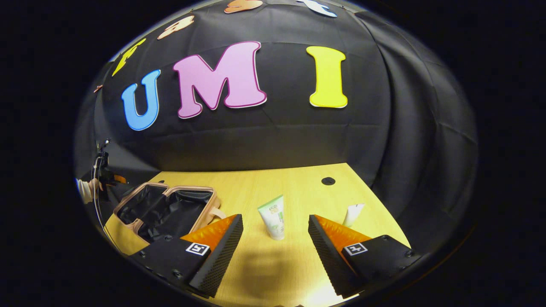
Next: the point at [342, 158] or the green-and-white tube @ [273, 216], which is closer to the camera?
1) the point at [342, 158]
2) the green-and-white tube @ [273, 216]
2
How far from the camera would you say the suitcase @ [166, 209] is?
1) 335 mm
2) 656 mm
3) 469 mm
4) 239 mm
1
i need the depth for the worktop @ [299, 183]
1) 510 mm
2) 4757 mm
3) 1074 mm
4) 2261 mm
1
How far does the point at [230, 102] lie from the point of view of this shot?
1) 129 mm
2) 425 mm
3) 234 mm
2
